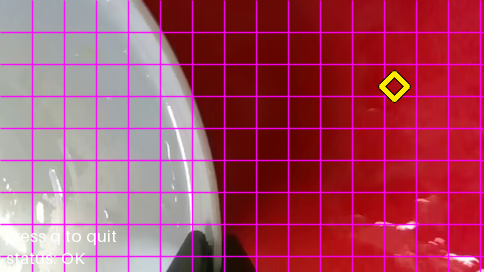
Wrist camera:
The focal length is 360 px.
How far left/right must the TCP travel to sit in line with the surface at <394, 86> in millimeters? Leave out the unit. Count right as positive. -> 44
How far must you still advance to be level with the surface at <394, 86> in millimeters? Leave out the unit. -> 11
